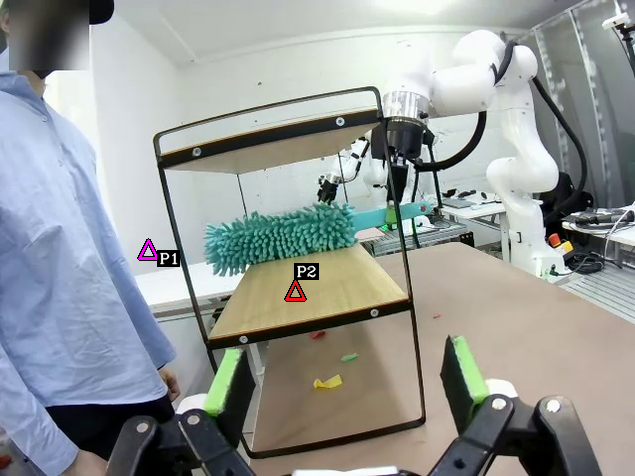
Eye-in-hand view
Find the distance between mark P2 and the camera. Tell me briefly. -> Depth: 0.42 m.
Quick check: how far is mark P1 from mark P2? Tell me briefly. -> Straight line: 2.03 m.
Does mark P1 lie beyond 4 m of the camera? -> nope
